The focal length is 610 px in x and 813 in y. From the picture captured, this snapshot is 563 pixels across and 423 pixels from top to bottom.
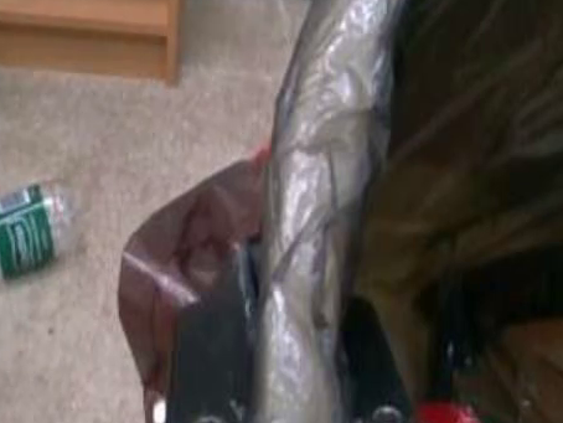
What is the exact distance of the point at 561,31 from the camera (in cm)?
16.0

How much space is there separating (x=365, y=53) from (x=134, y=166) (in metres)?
0.66

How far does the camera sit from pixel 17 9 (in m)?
0.84

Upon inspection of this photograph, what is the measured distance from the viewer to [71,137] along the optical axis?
30.10 inches

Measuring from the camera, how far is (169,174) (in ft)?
2.44

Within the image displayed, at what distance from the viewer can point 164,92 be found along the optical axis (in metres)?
0.88

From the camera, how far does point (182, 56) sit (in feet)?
3.15

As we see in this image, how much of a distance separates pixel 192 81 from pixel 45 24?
0.22 meters

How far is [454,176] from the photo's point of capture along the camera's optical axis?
0.19m

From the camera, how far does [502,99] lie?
6.69 inches

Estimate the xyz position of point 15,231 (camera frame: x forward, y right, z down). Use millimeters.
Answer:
(565, -254, 14)

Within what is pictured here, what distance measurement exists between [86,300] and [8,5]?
0.43 metres

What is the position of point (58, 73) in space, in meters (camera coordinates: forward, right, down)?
(0.868, -0.321, -0.149)

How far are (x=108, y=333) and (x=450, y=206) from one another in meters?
0.43

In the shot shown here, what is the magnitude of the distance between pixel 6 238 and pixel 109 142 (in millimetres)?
229

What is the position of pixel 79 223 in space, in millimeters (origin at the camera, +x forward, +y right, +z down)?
(652, -220, 10)

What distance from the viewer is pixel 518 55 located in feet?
0.53
